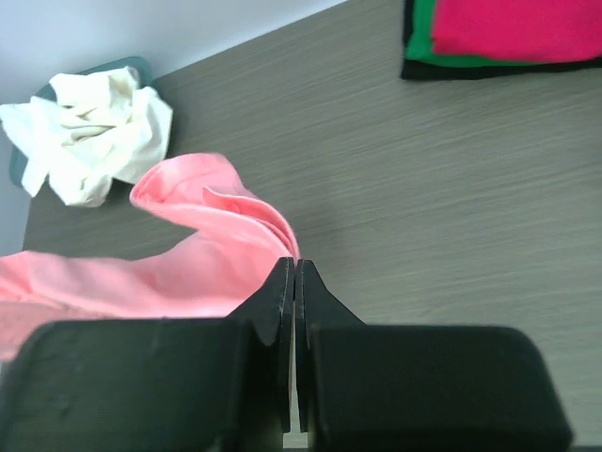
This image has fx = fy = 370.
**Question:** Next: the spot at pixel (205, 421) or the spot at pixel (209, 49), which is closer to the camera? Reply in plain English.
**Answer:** It's the spot at pixel (205, 421).

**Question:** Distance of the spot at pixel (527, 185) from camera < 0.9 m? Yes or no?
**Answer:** Yes

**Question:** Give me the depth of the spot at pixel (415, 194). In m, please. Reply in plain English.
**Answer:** Somewhere near 0.506 m.

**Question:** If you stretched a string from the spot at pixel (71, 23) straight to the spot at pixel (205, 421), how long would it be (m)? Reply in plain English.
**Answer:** That's roughly 0.829 m.

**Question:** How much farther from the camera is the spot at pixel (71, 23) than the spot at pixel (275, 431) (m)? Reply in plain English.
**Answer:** Close to 0.571 m.

